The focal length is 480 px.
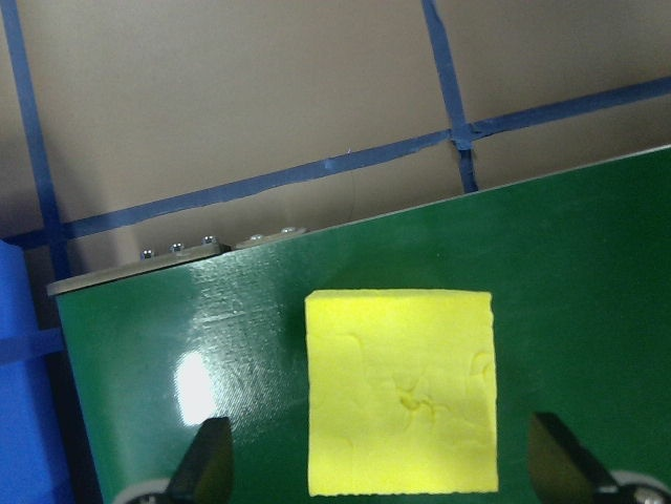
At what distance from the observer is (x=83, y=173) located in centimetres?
33.7

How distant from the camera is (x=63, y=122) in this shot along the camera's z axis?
340mm

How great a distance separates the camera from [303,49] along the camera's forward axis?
33.3 cm

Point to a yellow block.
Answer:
(401,390)

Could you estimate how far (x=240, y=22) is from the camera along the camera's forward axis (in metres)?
0.337

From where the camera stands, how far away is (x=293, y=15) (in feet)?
1.100

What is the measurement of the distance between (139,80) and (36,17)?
0.093 m

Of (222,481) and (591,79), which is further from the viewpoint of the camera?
(591,79)

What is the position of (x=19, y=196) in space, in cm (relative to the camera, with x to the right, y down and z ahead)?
(-22.4, -3.9, 33.8)

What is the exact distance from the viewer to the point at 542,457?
0.429 ft

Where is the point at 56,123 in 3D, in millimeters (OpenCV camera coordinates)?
(-200, -91, 341)

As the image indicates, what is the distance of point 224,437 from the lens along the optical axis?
13.4 centimetres

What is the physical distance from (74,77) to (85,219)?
0.336ft

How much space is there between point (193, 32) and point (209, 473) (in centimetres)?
31.1

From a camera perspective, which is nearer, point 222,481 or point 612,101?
point 222,481

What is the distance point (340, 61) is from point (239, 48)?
0.232 feet

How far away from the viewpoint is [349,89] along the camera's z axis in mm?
329
